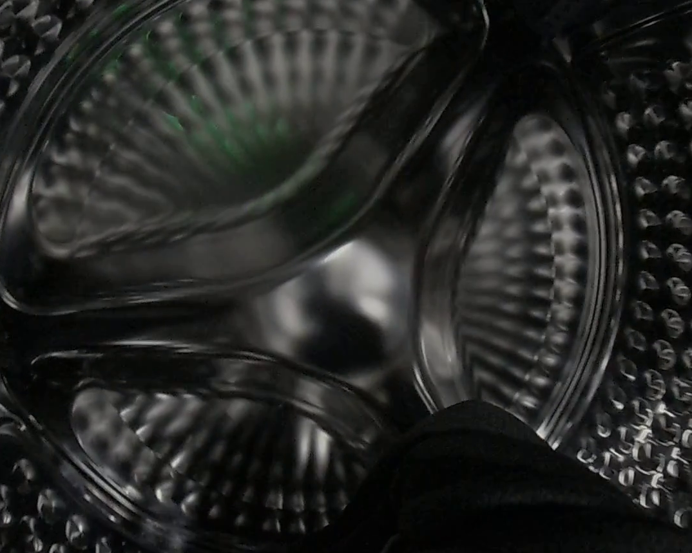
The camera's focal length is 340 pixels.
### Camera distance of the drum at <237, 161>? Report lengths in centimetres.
That's 20.1 cm.

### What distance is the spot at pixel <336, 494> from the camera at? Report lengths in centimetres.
The spot at pixel <336, 494> sits about 22.0 cm away.

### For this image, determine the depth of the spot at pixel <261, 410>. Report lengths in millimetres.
Close to 214 mm.

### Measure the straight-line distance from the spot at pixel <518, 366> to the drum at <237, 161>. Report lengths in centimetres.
They're about 26.1 cm apart.

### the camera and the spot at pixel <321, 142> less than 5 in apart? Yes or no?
No.

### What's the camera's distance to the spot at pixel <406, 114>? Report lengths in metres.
About 0.203 m from the camera.

